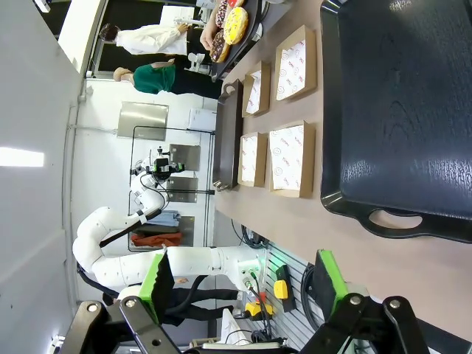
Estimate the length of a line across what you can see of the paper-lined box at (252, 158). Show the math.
Actual span ≈ 14.5 cm
Edges: (251, 186), (254, 133)
Span in pixels = √((254 - 251)² + (186 - 133)²) = 53 px
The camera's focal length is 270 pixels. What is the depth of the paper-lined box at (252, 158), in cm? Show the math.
Distance from the camera = focal length · actual span / span in pixels = 270 · 14.5 / 53 = 73.9 cm
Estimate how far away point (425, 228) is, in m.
0.23
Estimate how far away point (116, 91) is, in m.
3.80
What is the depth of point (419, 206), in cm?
26.1
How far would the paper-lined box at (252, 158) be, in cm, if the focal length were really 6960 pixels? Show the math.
Distance from the camera = focal length · actual span / span in pixels = 6960 · 14.5 / 53 = 1904.2 cm
